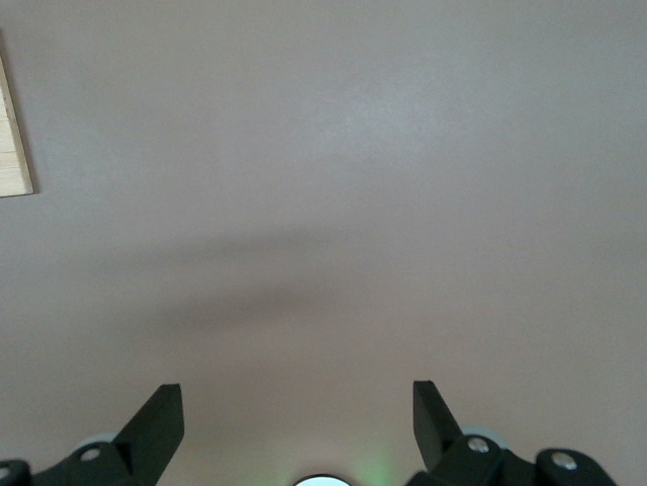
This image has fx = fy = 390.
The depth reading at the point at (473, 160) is 596 mm.
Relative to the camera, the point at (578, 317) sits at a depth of 640 mm.
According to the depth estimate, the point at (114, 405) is 674 mm from the camera.
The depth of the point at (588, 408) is 669 mm.
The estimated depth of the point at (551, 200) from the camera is 606 mm.
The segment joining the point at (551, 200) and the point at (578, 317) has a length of 202 mm.
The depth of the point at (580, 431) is 677 mm.
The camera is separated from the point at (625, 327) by 643 mm.
